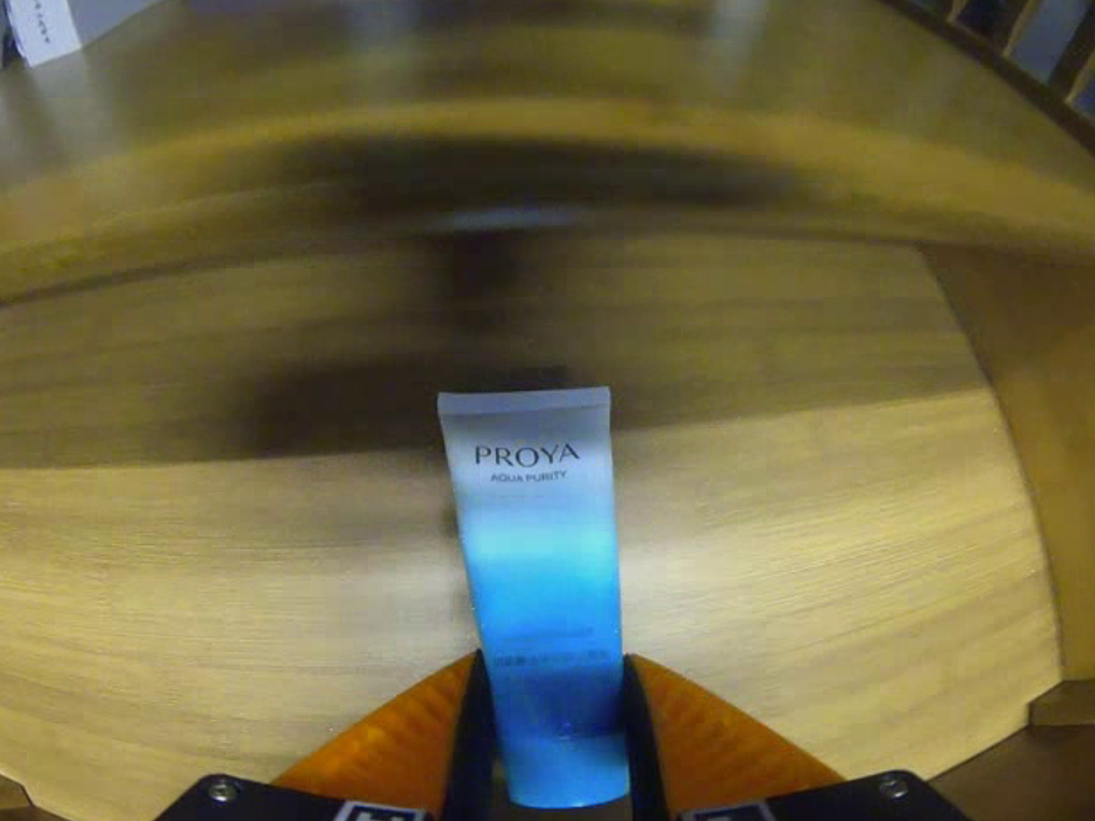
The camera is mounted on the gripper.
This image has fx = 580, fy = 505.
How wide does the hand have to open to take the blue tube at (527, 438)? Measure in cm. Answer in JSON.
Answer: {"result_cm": 3.2}
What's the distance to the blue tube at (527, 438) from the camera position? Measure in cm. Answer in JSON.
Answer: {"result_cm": 11.6}
